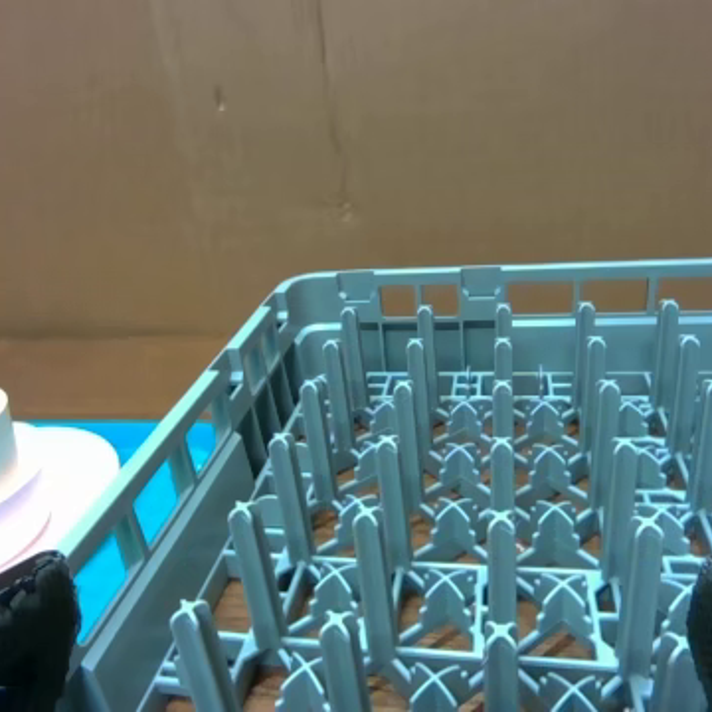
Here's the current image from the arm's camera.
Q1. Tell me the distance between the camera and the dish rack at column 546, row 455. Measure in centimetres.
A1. 39.5 centimetres.

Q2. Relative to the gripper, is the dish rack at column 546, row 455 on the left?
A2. No.

